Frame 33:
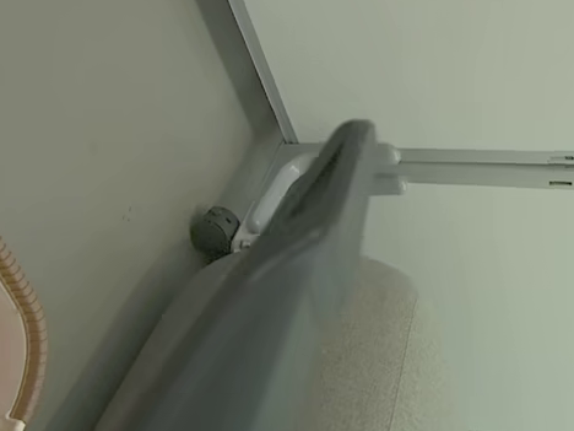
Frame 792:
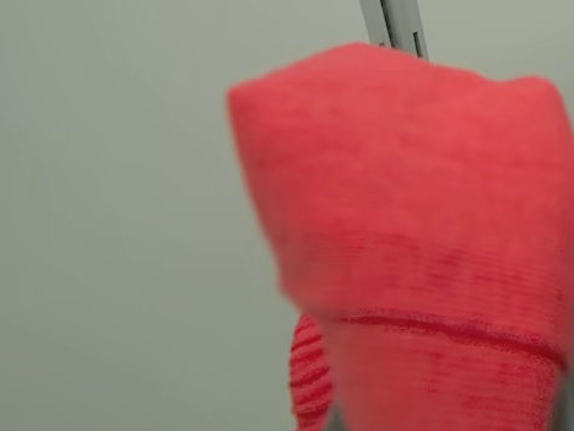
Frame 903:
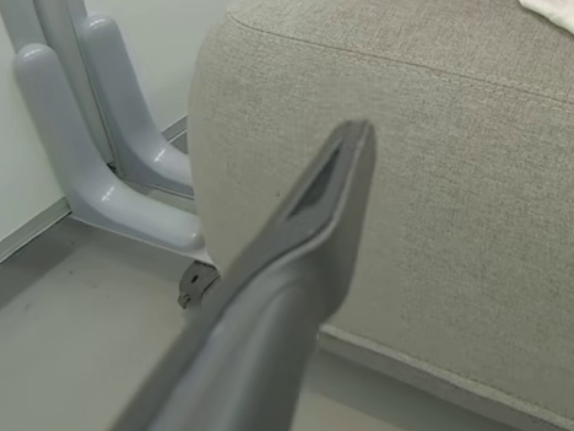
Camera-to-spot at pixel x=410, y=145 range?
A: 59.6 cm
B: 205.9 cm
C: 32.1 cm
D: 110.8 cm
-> C
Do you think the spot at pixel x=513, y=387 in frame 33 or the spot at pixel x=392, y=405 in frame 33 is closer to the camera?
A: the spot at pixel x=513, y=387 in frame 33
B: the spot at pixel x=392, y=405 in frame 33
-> B
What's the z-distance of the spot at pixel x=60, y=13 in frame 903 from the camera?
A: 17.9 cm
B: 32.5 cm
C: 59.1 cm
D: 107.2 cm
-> C
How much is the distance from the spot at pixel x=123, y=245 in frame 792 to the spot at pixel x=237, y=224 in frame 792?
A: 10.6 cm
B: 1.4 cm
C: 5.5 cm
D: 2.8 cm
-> A
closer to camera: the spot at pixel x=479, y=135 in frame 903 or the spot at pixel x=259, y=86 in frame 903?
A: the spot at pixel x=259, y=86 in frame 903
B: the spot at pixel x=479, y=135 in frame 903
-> B
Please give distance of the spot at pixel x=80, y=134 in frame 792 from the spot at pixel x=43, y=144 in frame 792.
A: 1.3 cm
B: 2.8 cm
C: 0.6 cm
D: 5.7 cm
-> B
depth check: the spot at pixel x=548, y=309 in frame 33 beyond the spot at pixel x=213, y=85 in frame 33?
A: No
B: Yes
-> B
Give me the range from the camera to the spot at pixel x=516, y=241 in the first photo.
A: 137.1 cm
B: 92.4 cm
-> B
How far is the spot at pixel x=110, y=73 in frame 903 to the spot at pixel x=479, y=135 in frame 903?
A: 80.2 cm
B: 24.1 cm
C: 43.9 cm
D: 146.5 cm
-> C
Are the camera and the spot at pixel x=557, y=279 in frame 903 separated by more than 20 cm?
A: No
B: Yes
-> B
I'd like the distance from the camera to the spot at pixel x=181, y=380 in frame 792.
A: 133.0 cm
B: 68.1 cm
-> B
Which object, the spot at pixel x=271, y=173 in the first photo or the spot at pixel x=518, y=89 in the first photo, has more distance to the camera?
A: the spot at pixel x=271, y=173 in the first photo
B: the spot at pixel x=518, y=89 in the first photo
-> A
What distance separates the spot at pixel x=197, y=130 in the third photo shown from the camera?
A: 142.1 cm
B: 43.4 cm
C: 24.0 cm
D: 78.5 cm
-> B
